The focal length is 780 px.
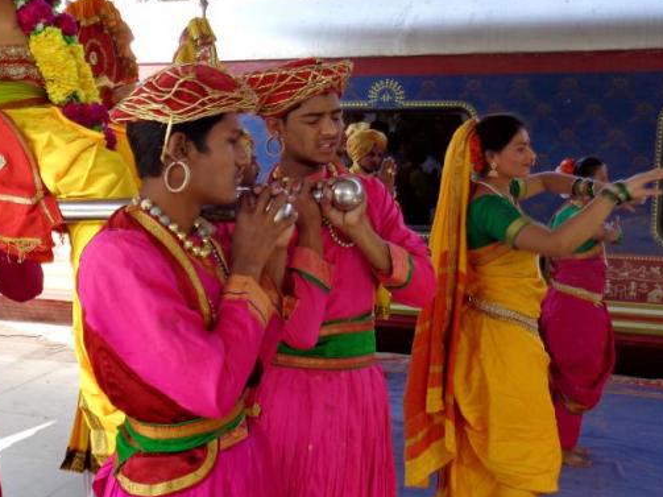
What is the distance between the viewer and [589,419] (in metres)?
5.59

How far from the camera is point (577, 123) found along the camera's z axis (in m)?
6.58

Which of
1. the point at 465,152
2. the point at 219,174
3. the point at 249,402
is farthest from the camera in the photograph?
the point at 465,152

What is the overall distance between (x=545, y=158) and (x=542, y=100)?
1.57ft

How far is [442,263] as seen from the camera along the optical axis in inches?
138

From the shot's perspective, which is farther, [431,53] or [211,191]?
[431,53]

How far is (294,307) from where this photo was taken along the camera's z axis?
196cm

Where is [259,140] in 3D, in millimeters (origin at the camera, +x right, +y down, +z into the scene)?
(-680, -1010, 7281)

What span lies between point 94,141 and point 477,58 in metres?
5.03

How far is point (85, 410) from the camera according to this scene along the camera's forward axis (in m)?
2.32

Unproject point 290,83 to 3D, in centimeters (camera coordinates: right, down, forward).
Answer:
(-12, -48, 228)

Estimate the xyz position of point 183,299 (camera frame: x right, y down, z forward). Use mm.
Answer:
(-300, 104, 1572)

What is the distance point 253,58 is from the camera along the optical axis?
7035mm

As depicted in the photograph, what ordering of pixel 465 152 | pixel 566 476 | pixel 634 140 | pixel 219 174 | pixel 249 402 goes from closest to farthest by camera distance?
pixel 219 174 → pixel 249 402 → pixel 465 152 → pixel 566 476 → pixel 634 140

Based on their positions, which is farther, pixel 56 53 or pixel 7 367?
pixel 7 367

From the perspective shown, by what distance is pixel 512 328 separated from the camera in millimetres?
3467

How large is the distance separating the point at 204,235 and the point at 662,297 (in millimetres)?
5583

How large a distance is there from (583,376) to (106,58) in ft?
10.6

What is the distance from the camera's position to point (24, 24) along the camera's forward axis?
2250 mm

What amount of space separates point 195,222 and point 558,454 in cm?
229

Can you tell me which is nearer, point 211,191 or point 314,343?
point 211,191

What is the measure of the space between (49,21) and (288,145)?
2.62ft

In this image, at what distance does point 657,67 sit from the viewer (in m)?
6.32
